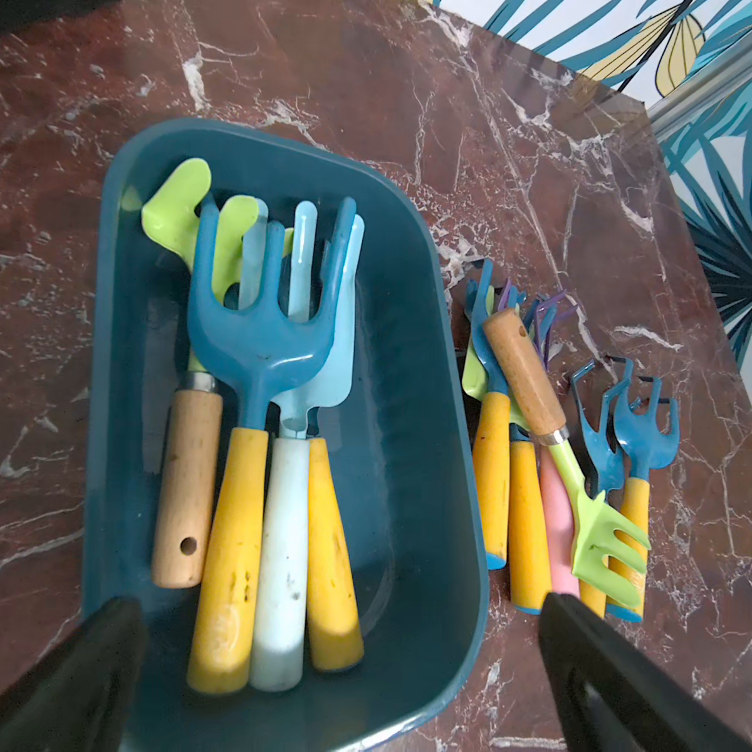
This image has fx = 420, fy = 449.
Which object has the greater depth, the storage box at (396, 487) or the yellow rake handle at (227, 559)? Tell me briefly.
Probably the storage box.

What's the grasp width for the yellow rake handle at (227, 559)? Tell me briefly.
Just about 22 mm.

